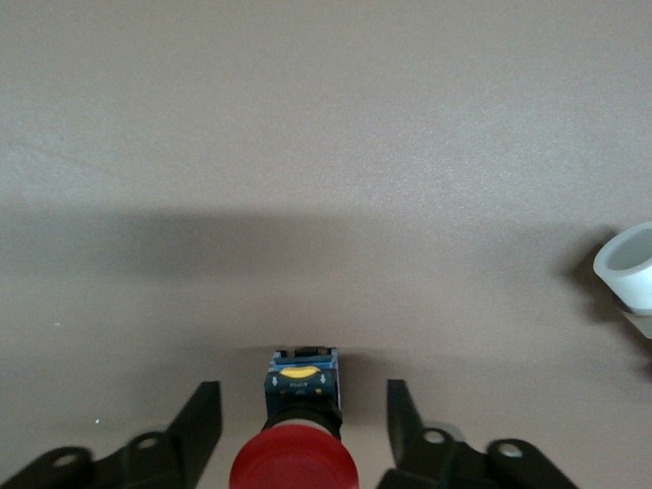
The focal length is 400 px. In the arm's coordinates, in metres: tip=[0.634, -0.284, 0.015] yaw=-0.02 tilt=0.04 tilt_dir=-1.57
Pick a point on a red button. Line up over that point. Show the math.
Red button: pixel (295, 467)
Where the gripper would land: (304, 398)
Offset right in the picture ≈ 0.001 m
Offset up in the picture ≈ 0.007 m (measured in the arm's xy plane; from this camera angle, the point appears below the landing spot)
Picture right, in the arm's axes = (cos(yaw), sin(yaw)) = (cos(-0.02), sin(-0.02)) = (1.000, -0.020)
Picture up, in the arm's axes = (-sin(yaw), cos(yaw)) = (0.020, 1.000)
Move = offset right × picture right + offset up × picture up = 0.001 × (1.000, -0.020) + 0.007 × (0.020, 1.000) = (0.001, 0.007) m
Target = tip + move = (0.634, -0.284) + (0.001, 0.007) = (0.635, -0.277) m
Length of the move = √(0.001² + 0.007²) = 0.007 m
Lined up to begin with (within 0.02 m)? 0.007 < 0.02, so yes
